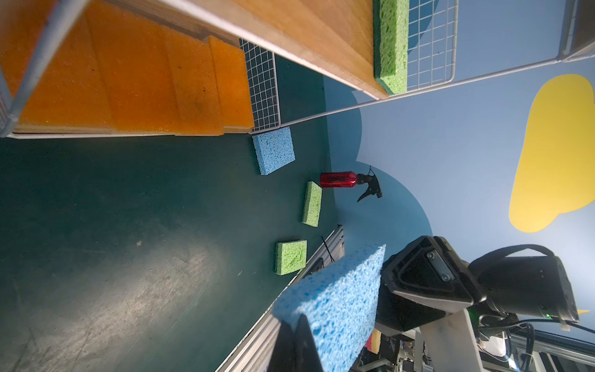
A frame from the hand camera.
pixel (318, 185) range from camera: 0.690 m
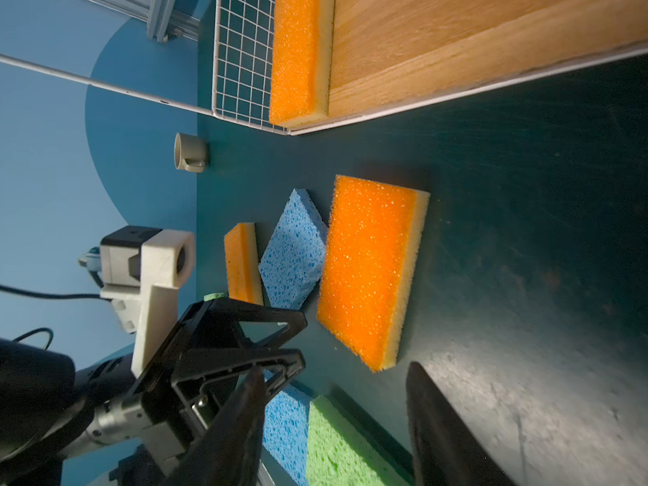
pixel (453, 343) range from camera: 0.162 m
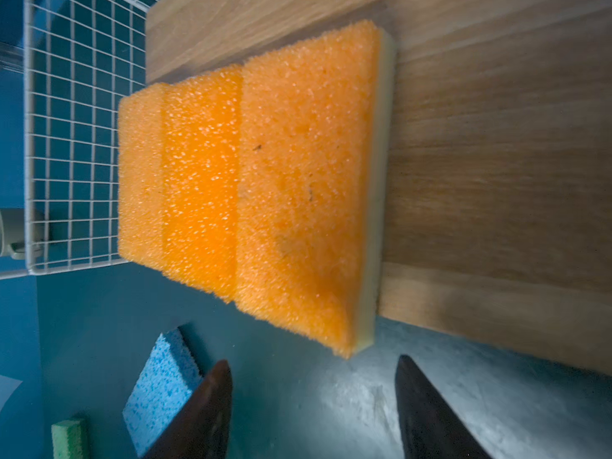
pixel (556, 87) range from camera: 0.083 m
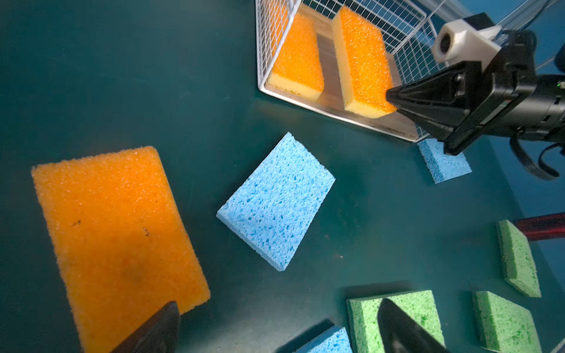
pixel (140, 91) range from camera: 0.182 m
